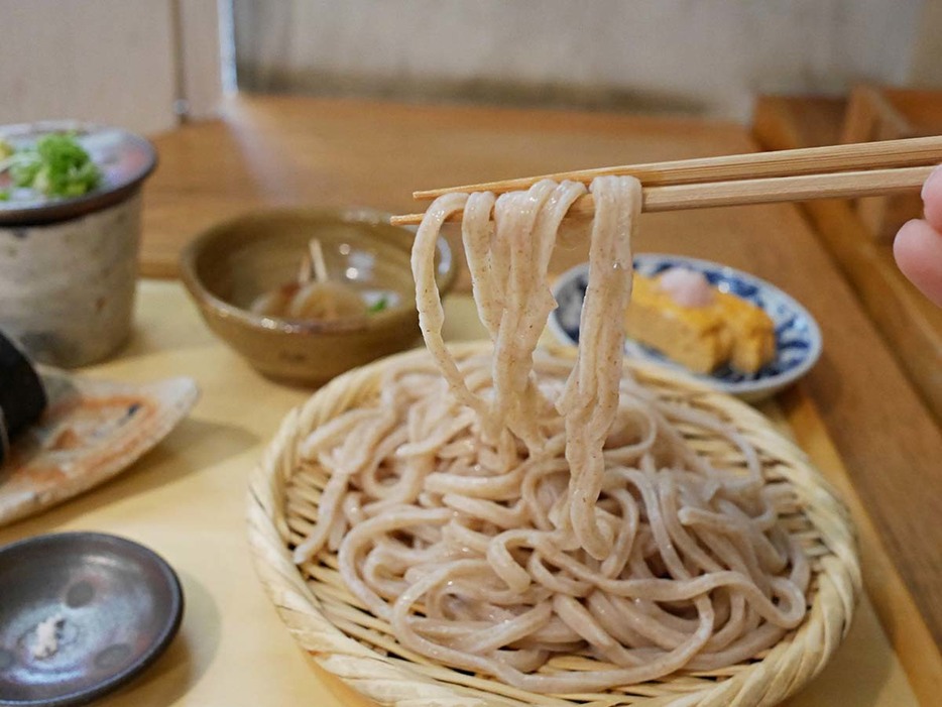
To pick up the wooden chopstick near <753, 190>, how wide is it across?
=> 6 mm
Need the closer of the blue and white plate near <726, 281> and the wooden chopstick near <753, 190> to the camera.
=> The wooden chopstick
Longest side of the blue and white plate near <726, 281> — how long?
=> 118 mm
